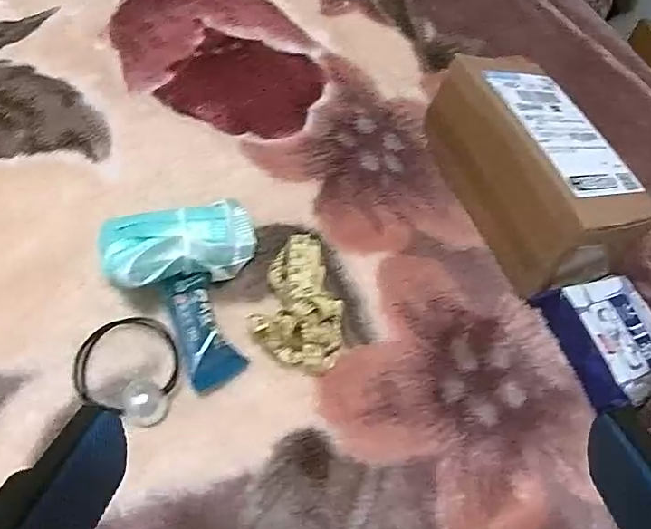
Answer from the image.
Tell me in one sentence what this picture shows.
It shows a few small household items and two packages lying on a soft flowered blanket, with the dark tips of a gripper at the bottom edges.
Guess how far the rolled teal face mask at pixel [176, 248] is from the lens. Measure in cm. Round it. Number only.
29
For this photo, is the surface at [289, 355] or the surface at [453, 180] closer to the camera?
surface at [289, 355]
depth of the surface at [576, 390]
Measure in cm. Round it. Number only.
32
What's the z-distance of the surface at [66, 54] from the camera? Measure in cm. Round it. Number only.
42
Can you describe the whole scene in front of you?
I see a fuzzy floral blanket in cream, pink and brown with several small items spread over it. On the left are a rolled teal item, a small blue tube, a crumpled yellowish strip and a dark loop with a clear round piece. On the right are a brown cardboard box with a white label and a smaller blue and white package.
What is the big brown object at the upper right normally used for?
It is normally used for packing and shipping things.
